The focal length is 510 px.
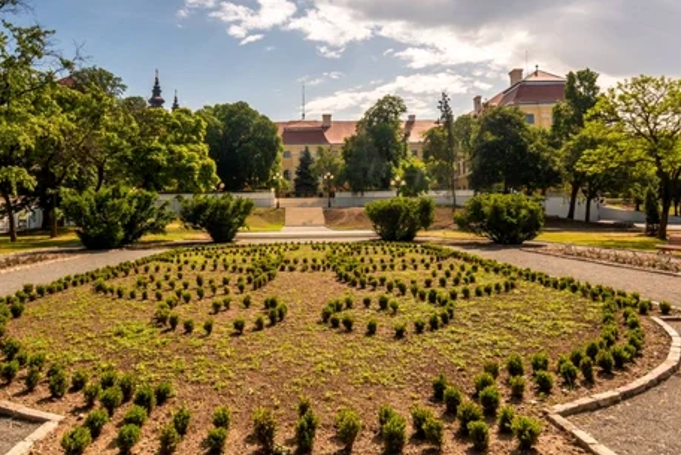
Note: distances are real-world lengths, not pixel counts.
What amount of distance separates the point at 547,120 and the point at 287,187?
123 feet

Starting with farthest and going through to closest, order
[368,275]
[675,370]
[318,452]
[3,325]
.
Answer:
[368,275] > [3,325] > [675,370] > [318,452]

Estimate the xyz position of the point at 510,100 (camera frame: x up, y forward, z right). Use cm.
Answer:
(1839, 7355, 2422)

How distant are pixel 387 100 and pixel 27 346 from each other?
59888mm

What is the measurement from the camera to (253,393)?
17.4 feet

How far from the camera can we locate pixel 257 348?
22.2 feet

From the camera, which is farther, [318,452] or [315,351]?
[315,351]

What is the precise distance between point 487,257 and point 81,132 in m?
23.6

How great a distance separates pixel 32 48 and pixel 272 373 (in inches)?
866

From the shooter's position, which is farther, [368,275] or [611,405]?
[368,275]

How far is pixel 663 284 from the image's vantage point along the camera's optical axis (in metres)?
11.9

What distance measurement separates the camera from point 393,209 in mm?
22604

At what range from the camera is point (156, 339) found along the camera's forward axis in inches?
280

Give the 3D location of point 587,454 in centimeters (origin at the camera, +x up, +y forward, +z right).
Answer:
(-175, 420, 190)

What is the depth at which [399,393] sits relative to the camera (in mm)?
5391

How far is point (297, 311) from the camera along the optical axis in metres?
8.81

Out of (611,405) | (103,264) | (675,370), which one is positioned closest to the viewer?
(611,405)

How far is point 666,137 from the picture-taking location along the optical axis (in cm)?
2650

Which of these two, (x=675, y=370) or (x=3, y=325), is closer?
(x=675, y=370)

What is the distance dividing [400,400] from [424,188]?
53556mm

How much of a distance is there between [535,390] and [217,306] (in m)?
5.21

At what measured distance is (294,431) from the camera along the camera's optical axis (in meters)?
4.40

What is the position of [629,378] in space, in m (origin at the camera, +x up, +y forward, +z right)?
(-1.63, 5.89, 3.15)
